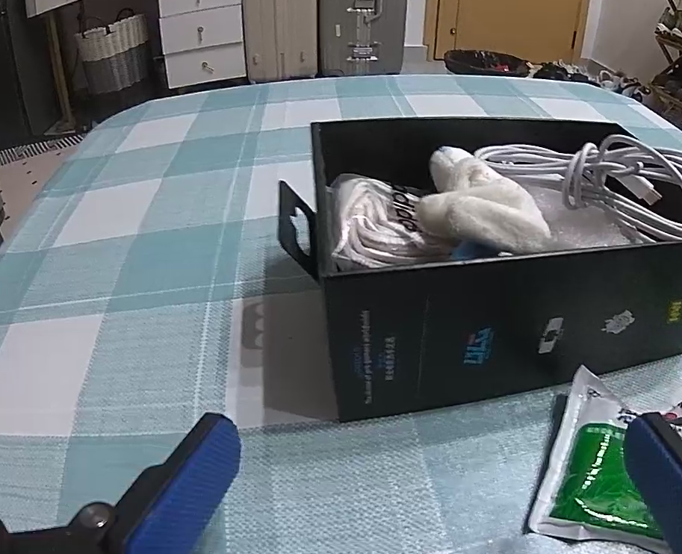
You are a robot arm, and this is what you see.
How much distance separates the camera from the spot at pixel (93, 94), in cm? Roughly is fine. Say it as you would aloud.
one hundred sixty-nine centimetres
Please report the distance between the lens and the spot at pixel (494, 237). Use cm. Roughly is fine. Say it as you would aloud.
fourteen centimetres
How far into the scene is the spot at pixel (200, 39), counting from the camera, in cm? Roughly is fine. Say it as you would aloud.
one hundred sixty-three centimetres
